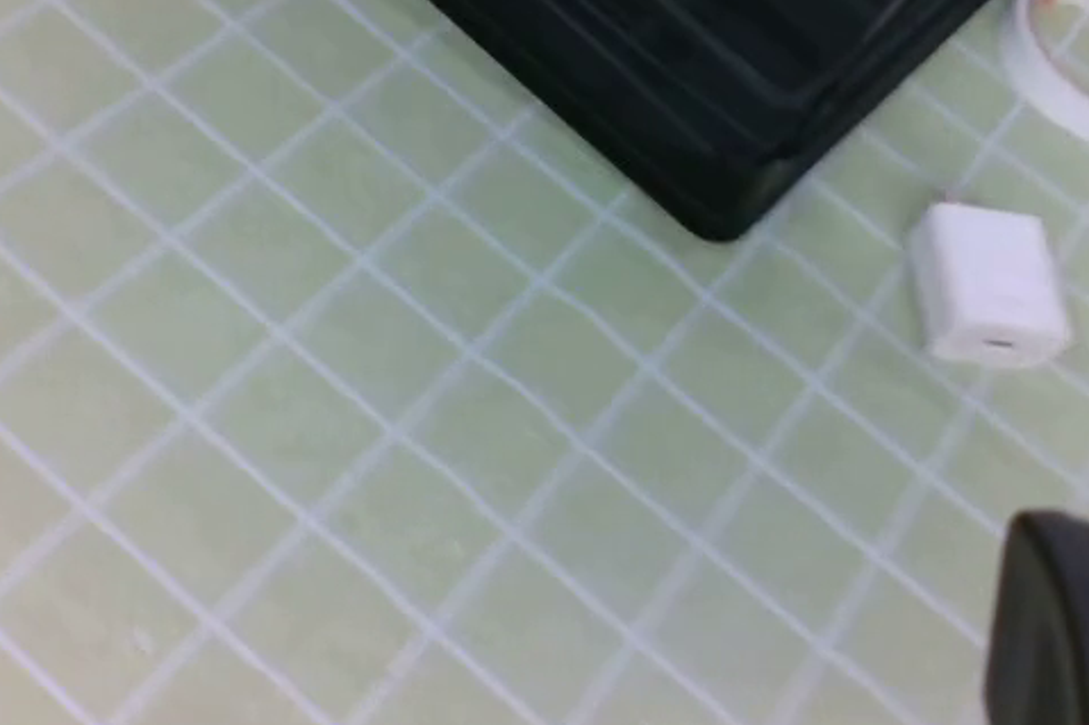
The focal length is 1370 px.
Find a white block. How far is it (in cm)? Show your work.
Location: (983, 269)
Edge pixels: (972, 208), (1005, 366)
Apparent size = √((1005 − 972)² + (366 − 208)²) = 161 px
Actual size ≈ 5.9 cm
Depth = focal length × actual size ÷ apparent size = 1370 × 5.9 ÷ 161 = 50.2 cm
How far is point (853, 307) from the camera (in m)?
0.510
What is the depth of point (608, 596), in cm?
42.0
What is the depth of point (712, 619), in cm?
42.7
